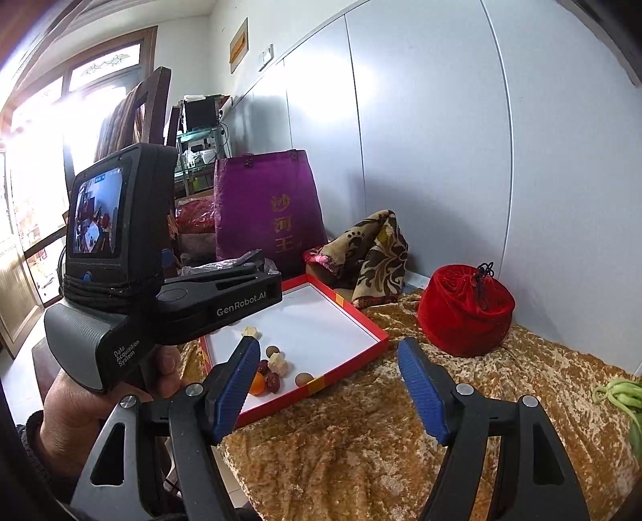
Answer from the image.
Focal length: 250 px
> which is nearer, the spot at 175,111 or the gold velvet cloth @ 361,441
the gold velvet cloth @ 361,441
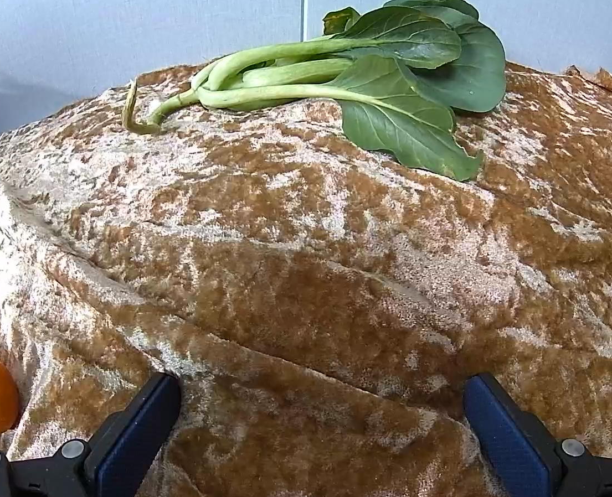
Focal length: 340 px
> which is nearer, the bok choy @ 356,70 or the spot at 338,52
the bok choy @ 356,70
